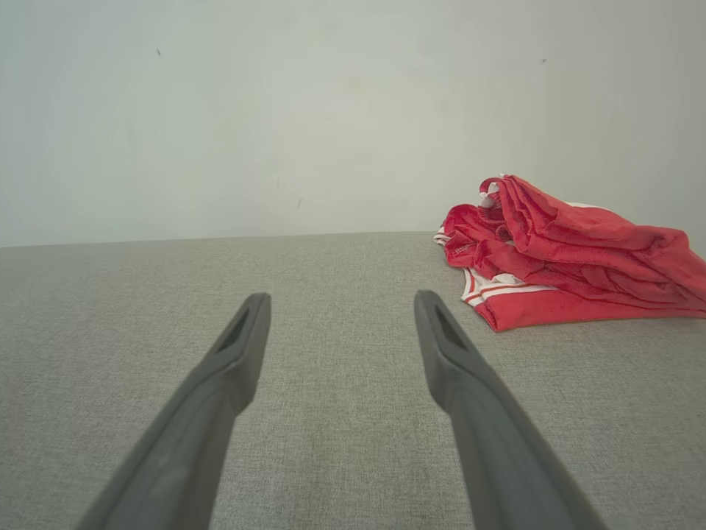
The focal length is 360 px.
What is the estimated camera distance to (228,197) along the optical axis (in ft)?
2.165

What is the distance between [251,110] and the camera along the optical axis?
23.65 inches

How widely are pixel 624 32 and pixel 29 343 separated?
804 mm

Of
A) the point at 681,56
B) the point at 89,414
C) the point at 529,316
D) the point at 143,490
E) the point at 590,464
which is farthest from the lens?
the point at 681,56

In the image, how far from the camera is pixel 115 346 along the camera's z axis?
27.6cm

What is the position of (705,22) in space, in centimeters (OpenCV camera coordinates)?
(50.5, -34.9, 50.5)

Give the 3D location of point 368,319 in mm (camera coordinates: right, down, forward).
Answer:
(13, 45, 297)

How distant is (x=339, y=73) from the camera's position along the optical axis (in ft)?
1.886

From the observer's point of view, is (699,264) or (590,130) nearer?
(699,264)

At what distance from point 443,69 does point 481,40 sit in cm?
6.4

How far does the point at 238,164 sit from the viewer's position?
637 mm

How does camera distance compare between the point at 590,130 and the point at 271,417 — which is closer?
the point at 271,417

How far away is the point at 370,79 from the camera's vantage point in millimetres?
576

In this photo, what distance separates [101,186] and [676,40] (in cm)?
95.4

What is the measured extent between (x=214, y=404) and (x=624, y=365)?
284 mm

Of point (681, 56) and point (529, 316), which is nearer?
point (529, 316)

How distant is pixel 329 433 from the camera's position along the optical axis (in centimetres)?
20.7

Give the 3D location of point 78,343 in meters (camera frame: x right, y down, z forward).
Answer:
(-0.220, 0.062, 0.281)

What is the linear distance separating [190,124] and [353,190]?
0.951ft

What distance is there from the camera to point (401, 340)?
0.894 ft

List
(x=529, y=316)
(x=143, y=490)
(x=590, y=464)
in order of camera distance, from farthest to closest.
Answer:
(x=529, y=316) > (x=590, y=464) > (x=143, y=490)

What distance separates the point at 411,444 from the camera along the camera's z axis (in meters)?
0.200
